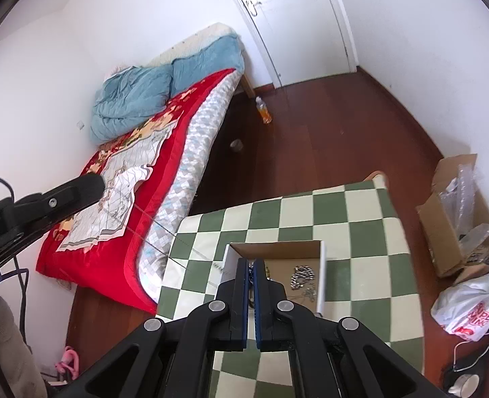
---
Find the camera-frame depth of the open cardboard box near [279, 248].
351 mm
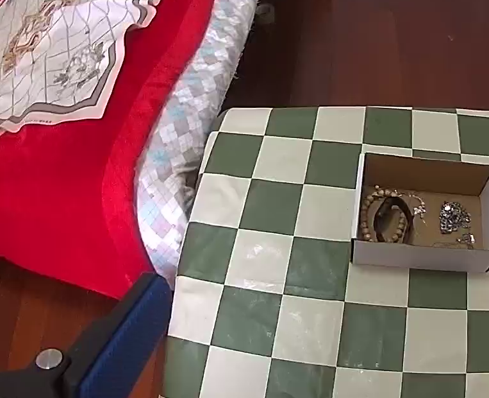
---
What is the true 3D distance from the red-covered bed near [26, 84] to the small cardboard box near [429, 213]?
802 mm
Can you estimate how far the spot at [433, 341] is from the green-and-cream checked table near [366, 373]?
84 mm
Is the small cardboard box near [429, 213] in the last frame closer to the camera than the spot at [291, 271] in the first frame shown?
no
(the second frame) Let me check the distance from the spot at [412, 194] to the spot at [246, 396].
326 mm
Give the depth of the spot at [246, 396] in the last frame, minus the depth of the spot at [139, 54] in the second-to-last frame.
-1212 mm
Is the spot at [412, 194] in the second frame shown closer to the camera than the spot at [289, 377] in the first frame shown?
no
